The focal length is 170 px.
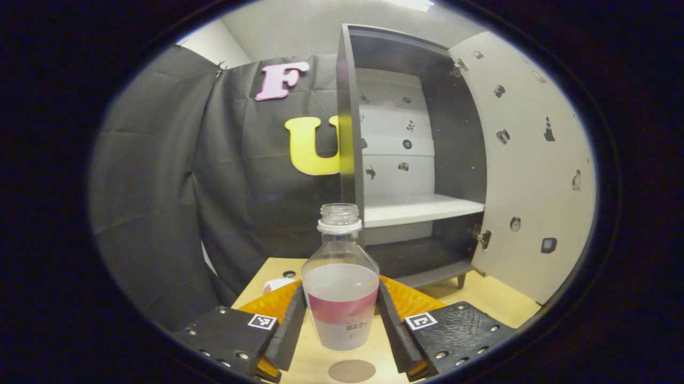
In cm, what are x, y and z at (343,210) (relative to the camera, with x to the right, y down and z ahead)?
(0.2, 1.2, 11.1)

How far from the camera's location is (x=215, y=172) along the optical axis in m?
0.66

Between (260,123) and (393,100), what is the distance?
61.6 cm

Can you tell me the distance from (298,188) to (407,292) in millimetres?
679

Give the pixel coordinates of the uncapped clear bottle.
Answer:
(340, 282)

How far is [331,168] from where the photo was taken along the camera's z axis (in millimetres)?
735

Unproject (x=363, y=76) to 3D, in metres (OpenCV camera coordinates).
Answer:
(0.097, -0.574, 0.555)

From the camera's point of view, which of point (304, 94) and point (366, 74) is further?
point (304, 94)

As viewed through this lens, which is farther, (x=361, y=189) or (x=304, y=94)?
(x=304, y=94)

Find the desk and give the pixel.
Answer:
(502, 304)

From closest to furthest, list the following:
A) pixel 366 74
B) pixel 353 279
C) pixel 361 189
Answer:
pixel 353 279 < pixel 361 189 < pixel 366 74

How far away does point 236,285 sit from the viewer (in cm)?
71.8

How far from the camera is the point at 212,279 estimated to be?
59.3 centimetres

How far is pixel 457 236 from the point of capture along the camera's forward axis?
466 mm

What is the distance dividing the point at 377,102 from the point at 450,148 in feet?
1.12

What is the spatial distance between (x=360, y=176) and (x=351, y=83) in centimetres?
20.9

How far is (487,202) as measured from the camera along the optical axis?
335 millimetres

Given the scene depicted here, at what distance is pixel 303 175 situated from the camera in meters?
0.73

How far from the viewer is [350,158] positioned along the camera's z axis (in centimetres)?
31.5
